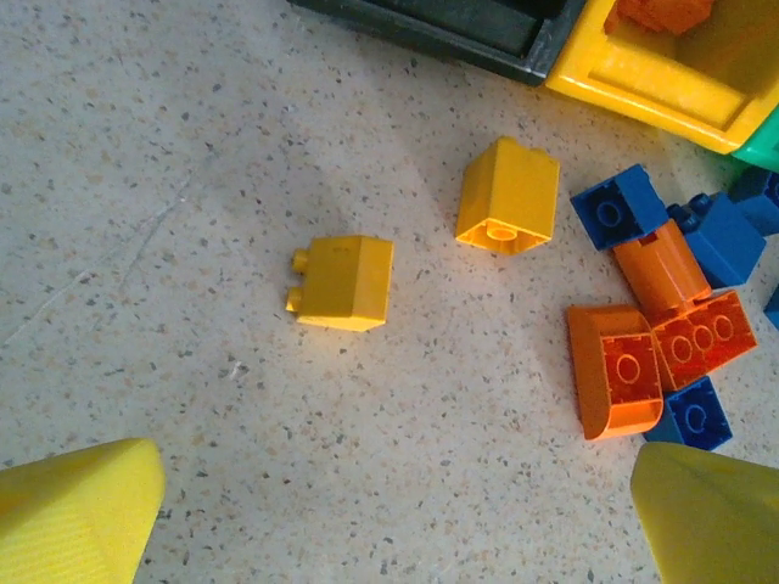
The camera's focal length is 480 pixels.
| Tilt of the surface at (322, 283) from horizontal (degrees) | 47 deg |
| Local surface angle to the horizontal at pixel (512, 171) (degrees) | 0 deg |
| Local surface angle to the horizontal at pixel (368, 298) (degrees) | 1 deg |
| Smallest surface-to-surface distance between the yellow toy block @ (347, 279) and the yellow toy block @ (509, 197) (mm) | 43 millimetres |
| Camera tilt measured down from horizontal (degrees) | 69 deg |
